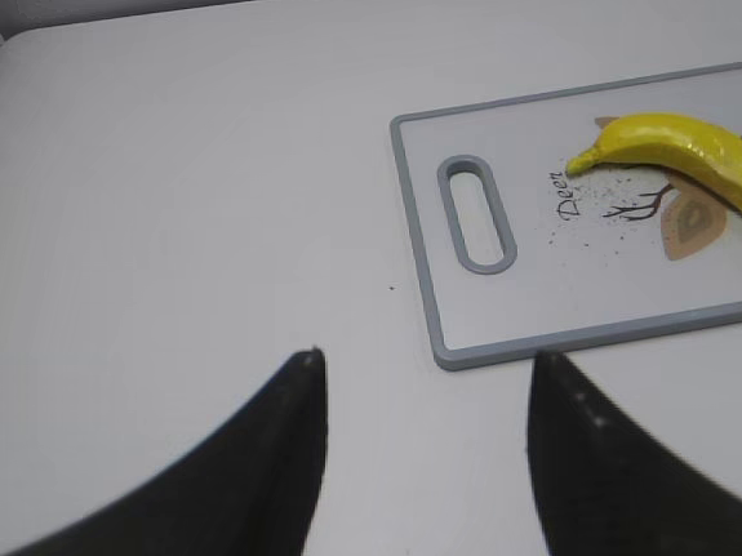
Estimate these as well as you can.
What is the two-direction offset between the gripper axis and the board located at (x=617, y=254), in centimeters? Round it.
13 to the right; 9 down

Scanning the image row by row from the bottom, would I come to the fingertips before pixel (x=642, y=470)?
no

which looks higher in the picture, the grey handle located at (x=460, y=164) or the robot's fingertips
the grey handle located at (x=460, y=164)

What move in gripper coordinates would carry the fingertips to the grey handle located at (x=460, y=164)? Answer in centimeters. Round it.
3 to the right; 5 down; 36 forward

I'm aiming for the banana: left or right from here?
right

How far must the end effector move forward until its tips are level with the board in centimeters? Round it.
28

